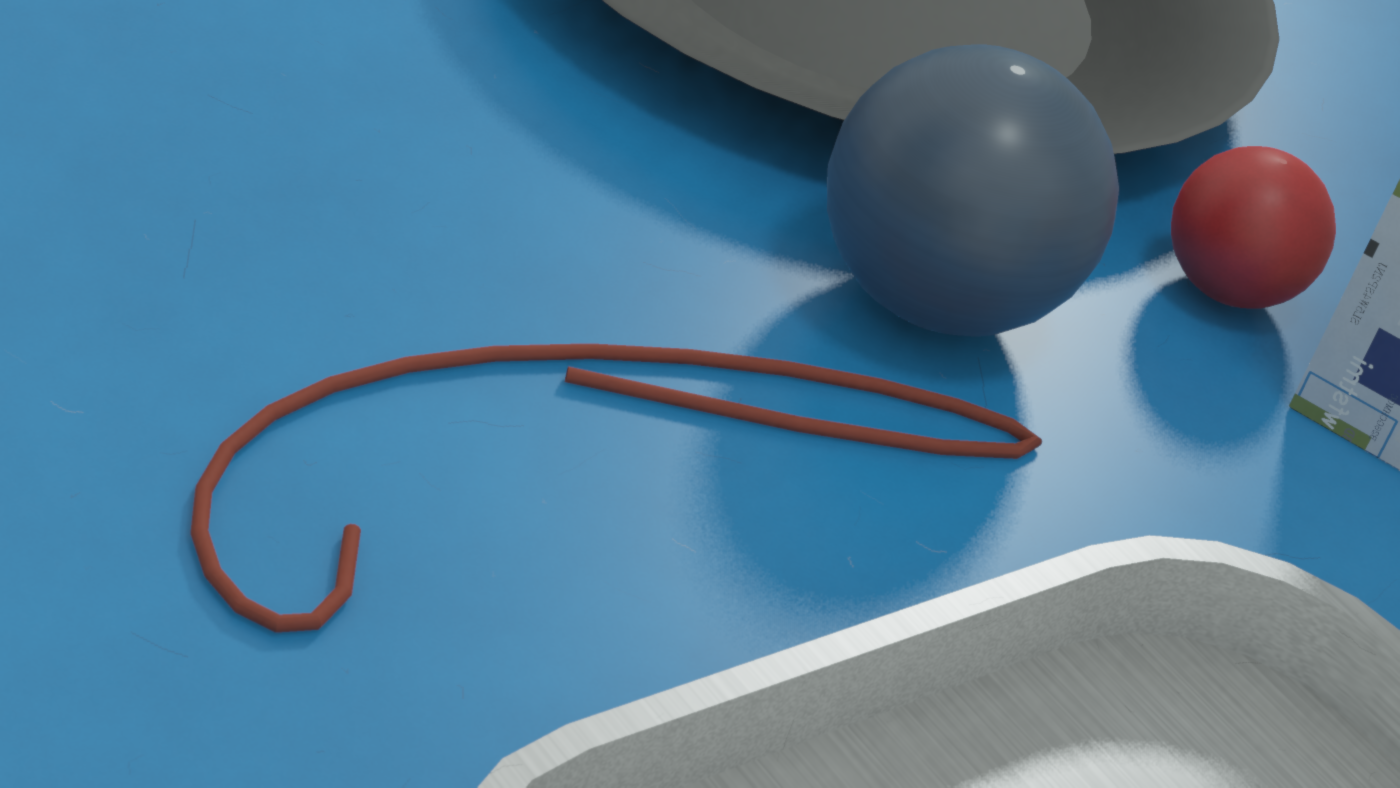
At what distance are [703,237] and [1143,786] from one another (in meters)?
0.18

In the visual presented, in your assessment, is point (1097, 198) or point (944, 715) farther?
point (1097, 198)

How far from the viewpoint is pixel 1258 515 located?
0.66 meters

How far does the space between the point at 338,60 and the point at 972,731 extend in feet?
0.80

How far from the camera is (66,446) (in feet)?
1.89

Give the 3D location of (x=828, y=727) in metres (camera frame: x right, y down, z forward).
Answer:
(0.025, 0.064, 0.562)

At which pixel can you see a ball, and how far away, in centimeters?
(1253, 227), 69.8 centimeters

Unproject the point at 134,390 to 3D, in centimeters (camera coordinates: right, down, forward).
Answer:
(-11.5, -0.1, 59.4)

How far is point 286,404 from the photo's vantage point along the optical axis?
0.60 metres

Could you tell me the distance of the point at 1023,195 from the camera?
25.16 inches

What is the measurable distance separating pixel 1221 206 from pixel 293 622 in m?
0.27

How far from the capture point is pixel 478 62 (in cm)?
72.3

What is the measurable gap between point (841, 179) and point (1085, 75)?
15.1cm

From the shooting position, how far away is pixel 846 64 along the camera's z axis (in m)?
0.76

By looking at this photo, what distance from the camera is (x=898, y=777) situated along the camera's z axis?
1.833ft

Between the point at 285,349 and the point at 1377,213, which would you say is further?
the point at 1377,213

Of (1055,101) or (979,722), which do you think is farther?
(1055,101)

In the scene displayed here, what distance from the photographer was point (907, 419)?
0.65 m
